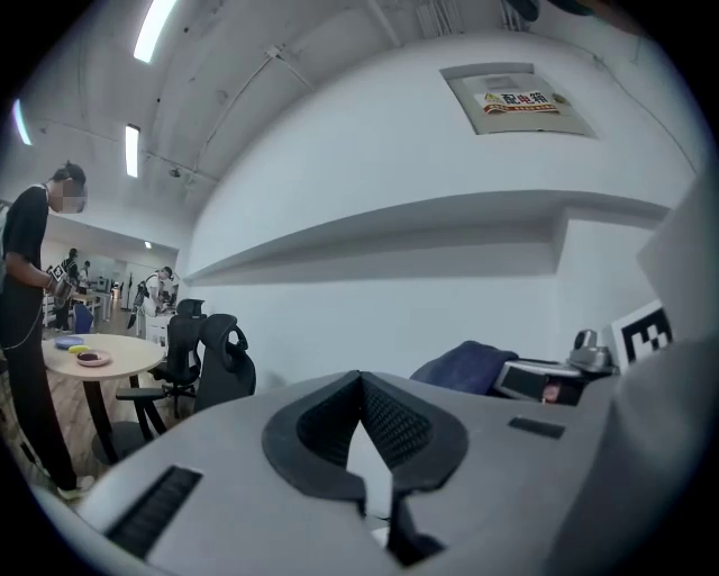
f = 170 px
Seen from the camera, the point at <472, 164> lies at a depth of 12.1 in.
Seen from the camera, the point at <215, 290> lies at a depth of 59.6 in.
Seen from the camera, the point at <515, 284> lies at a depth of 14.4 in.
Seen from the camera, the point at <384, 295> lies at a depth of 21.9 in.
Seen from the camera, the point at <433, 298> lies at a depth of 18.9 in.
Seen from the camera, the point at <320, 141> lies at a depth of 25.3 in.
